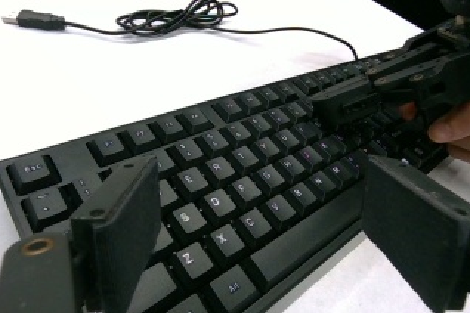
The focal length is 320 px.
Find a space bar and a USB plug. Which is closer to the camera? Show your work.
Space bar: at (269, 265), depth ≈ 15.4 cm
USB plug: at (25, 18), depth ≈ 26.2 cm
Comparison: 15.4 < 26.2
Answer: space bar
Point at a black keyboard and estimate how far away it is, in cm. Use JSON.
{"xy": [260, 173], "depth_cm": 18.9}
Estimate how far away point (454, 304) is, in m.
0.071
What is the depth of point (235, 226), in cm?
16.6
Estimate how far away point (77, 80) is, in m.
0.237
